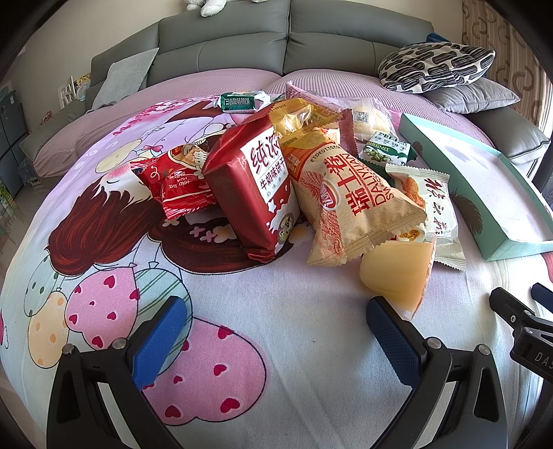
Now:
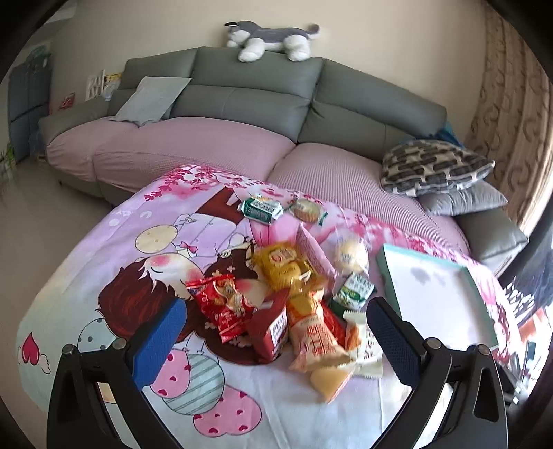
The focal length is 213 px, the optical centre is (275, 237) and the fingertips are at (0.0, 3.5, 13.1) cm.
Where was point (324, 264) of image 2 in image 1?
[330, 106]
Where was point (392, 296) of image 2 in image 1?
[440, 159]
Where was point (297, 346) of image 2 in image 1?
[317, 209]
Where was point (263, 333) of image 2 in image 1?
[229, 156]
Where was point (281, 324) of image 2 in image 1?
[273, 163]
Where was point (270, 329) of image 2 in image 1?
[247, 156]
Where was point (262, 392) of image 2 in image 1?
[263, 320]
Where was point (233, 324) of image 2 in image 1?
[193, 192]
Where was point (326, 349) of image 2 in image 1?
[374, 195]
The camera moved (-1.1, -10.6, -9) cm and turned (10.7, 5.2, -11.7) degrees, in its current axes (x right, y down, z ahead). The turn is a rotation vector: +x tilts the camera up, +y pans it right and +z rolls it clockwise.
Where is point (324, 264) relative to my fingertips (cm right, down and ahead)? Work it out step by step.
Match in image 1: (330, 106)
Lens distortion: too large to triangulate
Depth by eye ≈ 26.4 cm
Right of the camera = (x - centre x) · depth / focal length = (324 - 275) · 26.4 / 213 = 6.1 cm
Down from the camera = (y - centre y) · depth / focal length = (264 - 237) · 26.4 / 213 = 3.3 cm
Offset = (right, down, depth) - fingertips = (6.1, 3.3, 26.4) - (0.0, 3.5, 13.1) = (6.1, -0.2, 13.3) cm
Between the fingers? no
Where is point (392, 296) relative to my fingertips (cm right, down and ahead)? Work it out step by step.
Match in image 1: (440, 159)
Lens distortion: too large to triangulate
Depth by eye ≈ 28.2 cm
Right of the camera ≈ 17.9 cm
Down from the camera ≈ 9.0 cm
Offset = (right, down, depth) - fingertips = (17.9, 9.0, 28.2) - (0.0, 3.5, 13.1) = (17.9, 5.5, 15.1) cm
Between the fingers? no
